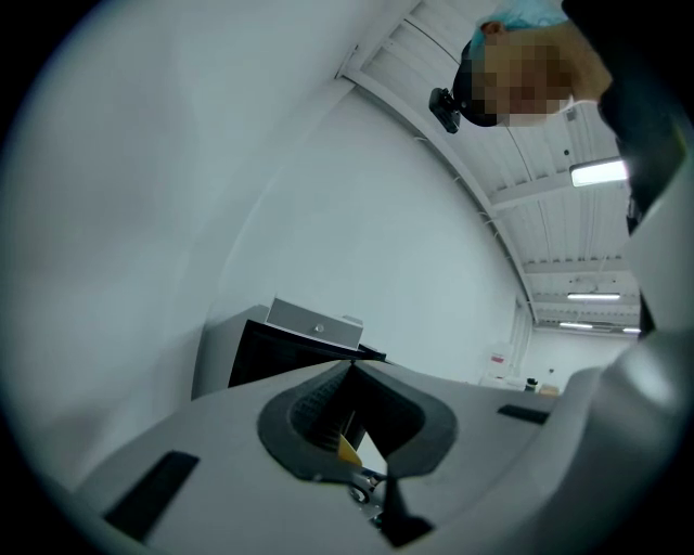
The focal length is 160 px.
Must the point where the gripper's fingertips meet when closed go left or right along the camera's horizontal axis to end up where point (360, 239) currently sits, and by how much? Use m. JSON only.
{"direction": "right", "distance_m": 0.058}

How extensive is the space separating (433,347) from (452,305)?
39.1 centimetres

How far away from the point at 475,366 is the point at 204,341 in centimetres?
236.2

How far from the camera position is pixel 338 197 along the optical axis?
0.804m

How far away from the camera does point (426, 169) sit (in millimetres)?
1173

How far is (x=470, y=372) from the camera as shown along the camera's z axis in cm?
139.1

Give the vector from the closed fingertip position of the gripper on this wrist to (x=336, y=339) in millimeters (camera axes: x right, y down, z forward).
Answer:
(-37, 106, 290)

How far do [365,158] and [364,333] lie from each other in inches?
41.40

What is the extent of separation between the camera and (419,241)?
3.472ft

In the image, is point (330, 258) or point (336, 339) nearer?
point (336, 339)

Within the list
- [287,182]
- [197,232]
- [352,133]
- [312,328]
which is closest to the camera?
[312,328]

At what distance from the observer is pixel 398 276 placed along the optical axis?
0.961m

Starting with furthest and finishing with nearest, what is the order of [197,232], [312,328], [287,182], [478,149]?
[478,149] → [287,182] → [197,232] → [312,328]

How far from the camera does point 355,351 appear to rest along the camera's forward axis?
44.3 cm

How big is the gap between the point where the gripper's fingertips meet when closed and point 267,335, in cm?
31.2

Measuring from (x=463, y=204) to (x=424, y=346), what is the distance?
146.2 centimetres

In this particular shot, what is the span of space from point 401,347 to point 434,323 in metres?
0.345

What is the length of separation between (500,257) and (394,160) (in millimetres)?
2144

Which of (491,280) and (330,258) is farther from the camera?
(491,280)

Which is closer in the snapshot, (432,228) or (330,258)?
(330,258)

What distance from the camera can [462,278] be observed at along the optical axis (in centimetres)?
129.6

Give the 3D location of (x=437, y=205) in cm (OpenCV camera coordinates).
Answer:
(73.7, -59.5, 118.9)

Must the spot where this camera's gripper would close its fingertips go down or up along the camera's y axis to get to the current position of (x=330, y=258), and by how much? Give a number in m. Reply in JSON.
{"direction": "up", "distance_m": 0.144}

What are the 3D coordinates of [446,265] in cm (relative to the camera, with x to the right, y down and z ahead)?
(78.1, -9.8, 118.9)

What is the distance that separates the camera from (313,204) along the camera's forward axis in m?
0.744

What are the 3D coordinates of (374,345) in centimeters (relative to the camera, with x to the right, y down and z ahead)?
(14.9, 38.3, 87.5)

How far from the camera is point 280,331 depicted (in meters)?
0.354
